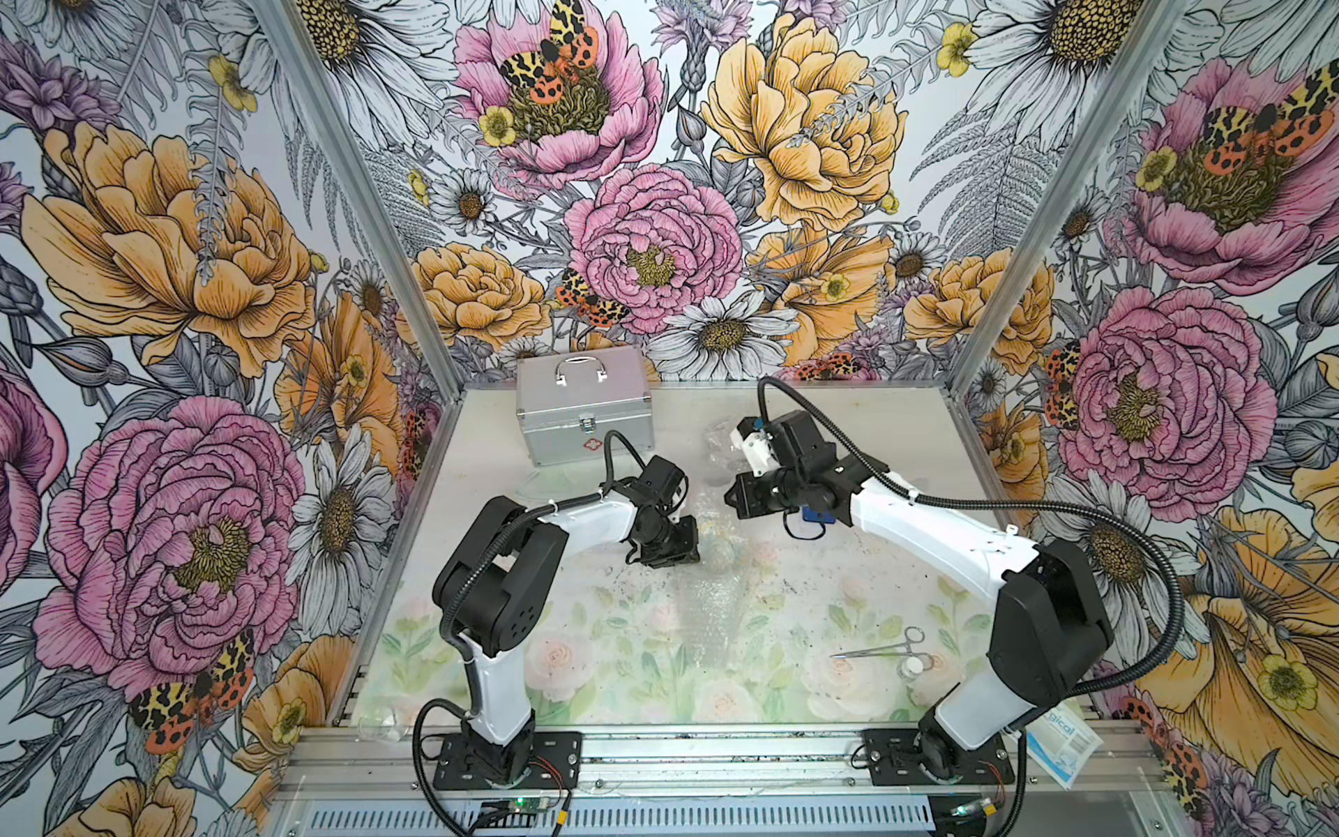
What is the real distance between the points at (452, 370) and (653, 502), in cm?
73.5
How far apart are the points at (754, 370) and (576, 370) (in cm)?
43.9
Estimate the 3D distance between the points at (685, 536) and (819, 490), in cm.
29.8
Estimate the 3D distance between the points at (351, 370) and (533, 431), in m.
0.316
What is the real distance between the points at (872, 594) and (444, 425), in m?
0.983
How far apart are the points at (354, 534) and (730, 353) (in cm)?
81.7
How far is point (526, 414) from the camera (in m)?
0.964
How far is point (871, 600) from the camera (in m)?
0.907
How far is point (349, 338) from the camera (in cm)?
89.5
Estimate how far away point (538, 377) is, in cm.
102.6
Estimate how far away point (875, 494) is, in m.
0.583
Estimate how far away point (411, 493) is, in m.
1.099
